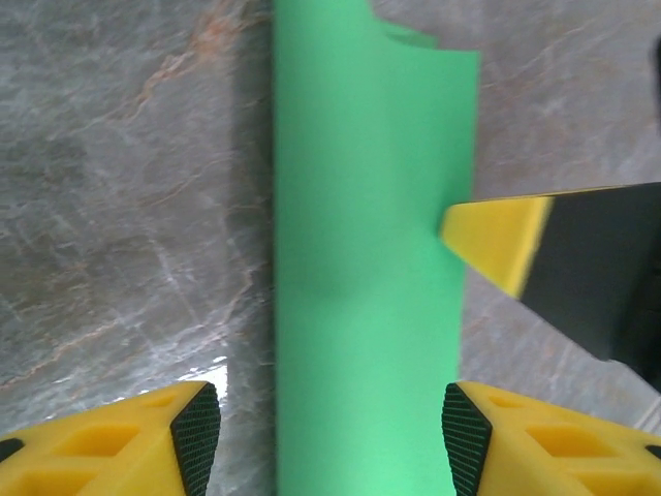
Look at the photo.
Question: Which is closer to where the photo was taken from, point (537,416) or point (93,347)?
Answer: point (537,416)

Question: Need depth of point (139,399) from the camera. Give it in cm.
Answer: 7.9

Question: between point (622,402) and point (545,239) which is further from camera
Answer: point (622,402)

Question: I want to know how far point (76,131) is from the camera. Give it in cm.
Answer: 10.2

